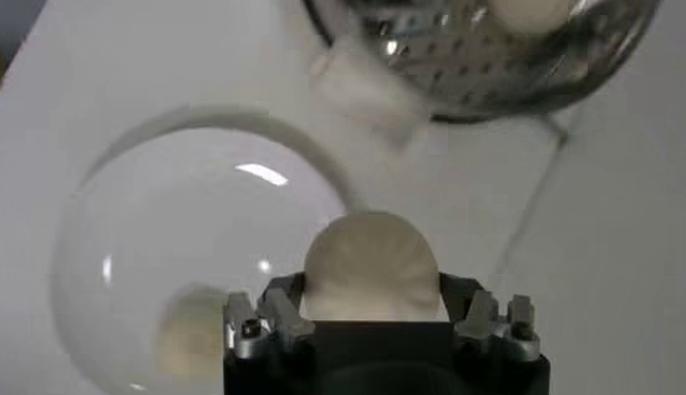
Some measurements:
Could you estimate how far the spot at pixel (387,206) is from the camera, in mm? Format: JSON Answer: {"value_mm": 517}
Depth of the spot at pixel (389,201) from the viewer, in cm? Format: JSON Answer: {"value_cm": 51.6}
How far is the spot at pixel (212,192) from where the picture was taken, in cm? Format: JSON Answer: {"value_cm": 45.3}
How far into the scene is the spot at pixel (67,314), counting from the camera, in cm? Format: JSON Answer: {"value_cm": 43.0}
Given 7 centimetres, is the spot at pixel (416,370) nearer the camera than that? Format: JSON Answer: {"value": false}
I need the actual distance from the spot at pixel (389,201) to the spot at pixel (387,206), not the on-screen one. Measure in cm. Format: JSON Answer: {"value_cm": 0.7}
